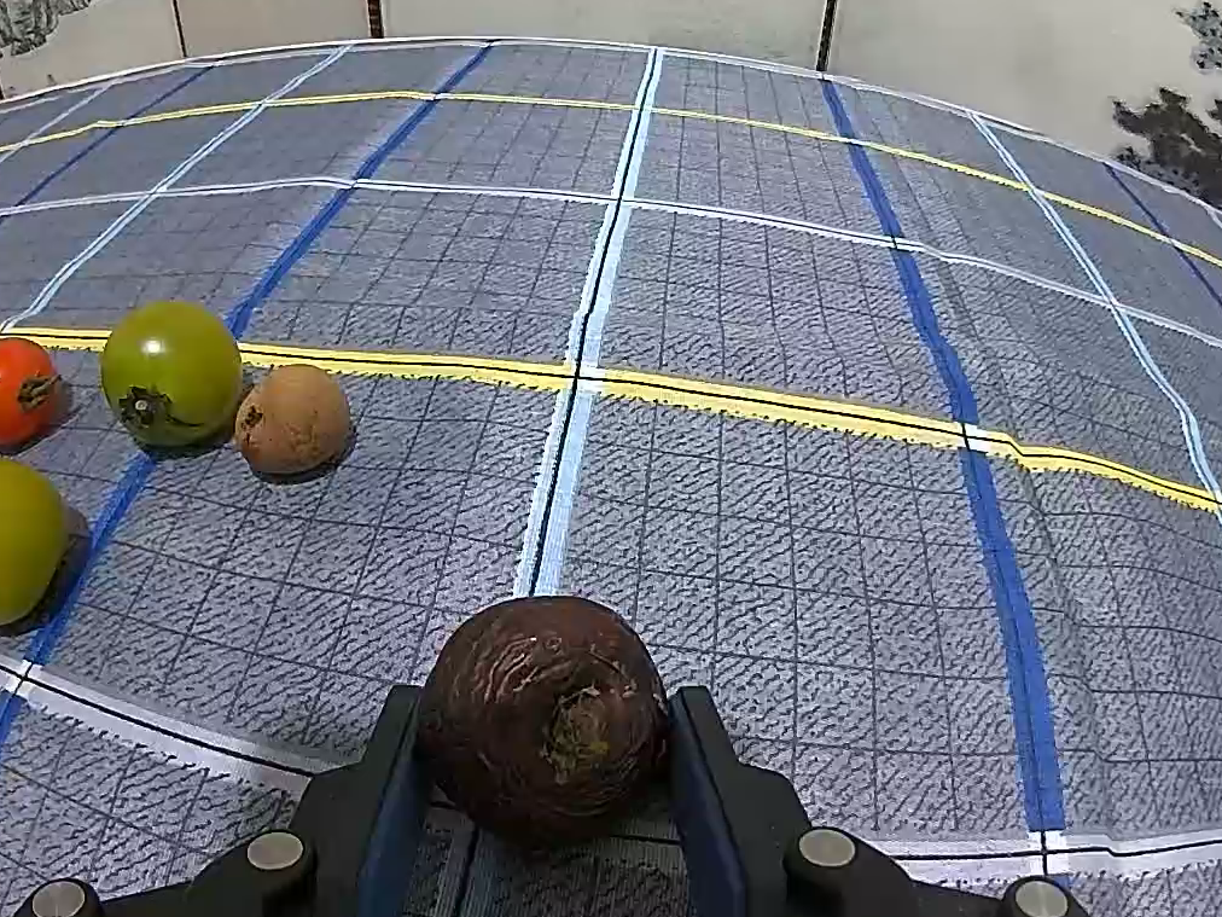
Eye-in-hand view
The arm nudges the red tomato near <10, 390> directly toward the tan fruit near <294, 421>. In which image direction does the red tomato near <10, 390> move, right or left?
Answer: right
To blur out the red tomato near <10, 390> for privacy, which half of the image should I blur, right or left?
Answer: left
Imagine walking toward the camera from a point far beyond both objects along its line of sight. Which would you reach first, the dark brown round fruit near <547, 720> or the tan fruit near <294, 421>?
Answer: the tan fruit
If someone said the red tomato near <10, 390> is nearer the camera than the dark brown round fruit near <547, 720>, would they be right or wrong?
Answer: wrong
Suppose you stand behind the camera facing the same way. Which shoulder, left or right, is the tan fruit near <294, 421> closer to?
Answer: left
